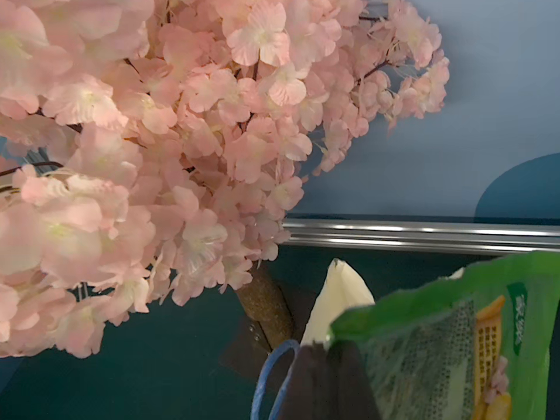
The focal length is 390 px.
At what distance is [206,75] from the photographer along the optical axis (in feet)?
0.94

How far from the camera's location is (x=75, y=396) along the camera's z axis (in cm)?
71.0

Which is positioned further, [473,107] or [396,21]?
[473,107]

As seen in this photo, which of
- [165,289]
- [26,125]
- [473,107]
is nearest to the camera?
[26,125]

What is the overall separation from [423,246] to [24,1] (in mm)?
575

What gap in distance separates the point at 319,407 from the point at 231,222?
0.28 metres

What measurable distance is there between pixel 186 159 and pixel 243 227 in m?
0.08

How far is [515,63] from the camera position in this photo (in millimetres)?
409

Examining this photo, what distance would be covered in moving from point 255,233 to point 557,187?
0.42m

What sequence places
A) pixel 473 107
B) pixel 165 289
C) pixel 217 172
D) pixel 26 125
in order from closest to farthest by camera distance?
pixel 26 125, pixel 165 289, pixel 217 172, pixel 473 107

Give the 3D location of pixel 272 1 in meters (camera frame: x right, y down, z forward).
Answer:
(-0.004, -0.118, 0.224)

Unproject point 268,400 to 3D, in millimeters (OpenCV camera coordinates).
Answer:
(-13, 247, 606)

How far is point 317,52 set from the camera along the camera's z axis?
0.790 ft

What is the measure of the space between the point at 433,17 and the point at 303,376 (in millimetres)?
422

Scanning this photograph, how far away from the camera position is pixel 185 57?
0.29 metres

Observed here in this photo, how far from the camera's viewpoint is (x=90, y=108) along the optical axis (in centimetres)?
20.5

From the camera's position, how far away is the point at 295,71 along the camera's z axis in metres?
0.24

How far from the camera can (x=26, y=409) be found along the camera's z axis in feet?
2.37

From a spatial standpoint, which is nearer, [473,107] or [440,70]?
[440,70]

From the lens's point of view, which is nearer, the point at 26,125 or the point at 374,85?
the point at 26,125

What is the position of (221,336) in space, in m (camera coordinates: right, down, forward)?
(-0.092, 0.188, 0.696)

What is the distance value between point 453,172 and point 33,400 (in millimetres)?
754

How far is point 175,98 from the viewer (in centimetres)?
29.1
